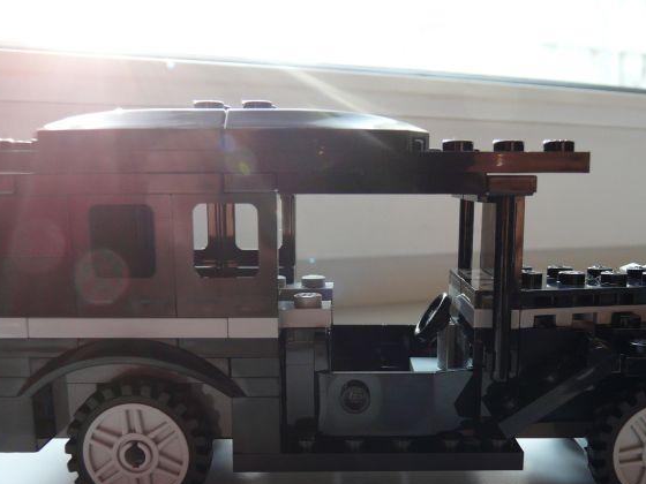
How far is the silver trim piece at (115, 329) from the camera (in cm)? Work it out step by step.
Opposite edges: (27, 328), (227, 328)
Actual size ≈ 3.3 cm
Apparent size = 227 - 27 = 200 px
Focal length ≈ 750 px
Distance = focal length · actual size / apparent size = 750 · 3.3 / 200 = 12.4 cm
